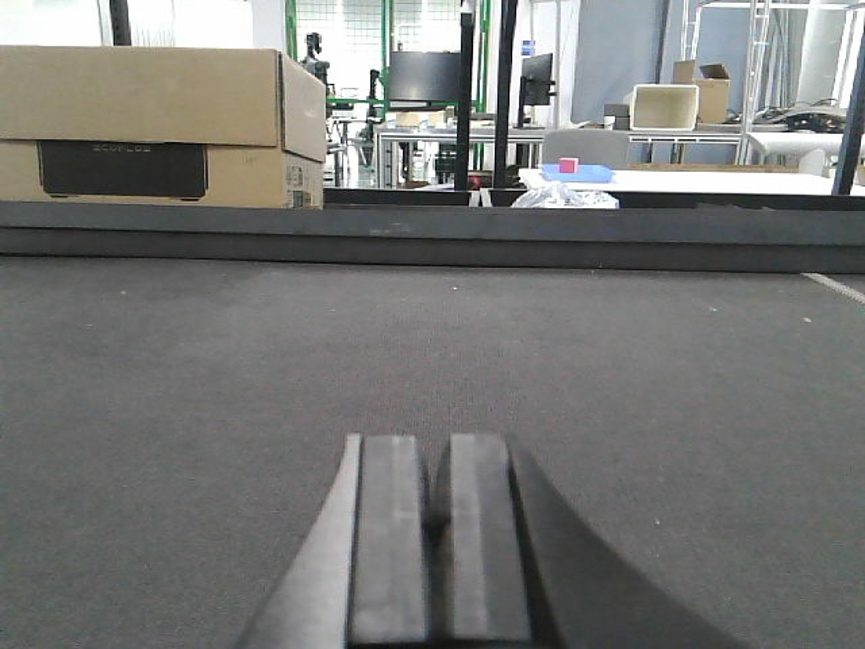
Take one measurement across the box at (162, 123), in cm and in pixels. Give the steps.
Real span ≈ 20.9 cm
Edges: (160, 203), (164, 47)
Span in pixels = √((164 - 160)² + (203 - 47)²) = 156 px
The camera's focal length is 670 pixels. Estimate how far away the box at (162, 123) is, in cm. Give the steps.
Distance = focal length · real span / span in pixels = 670 · 20.9 / 156 = 89.8 cm
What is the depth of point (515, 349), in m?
0.64
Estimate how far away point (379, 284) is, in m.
0.84
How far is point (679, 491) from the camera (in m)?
0.42
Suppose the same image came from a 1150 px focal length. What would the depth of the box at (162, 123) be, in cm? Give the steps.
Distance = focal length · real span / span in pixels = 1150 · 20.9 / 156 = 154.1 cm
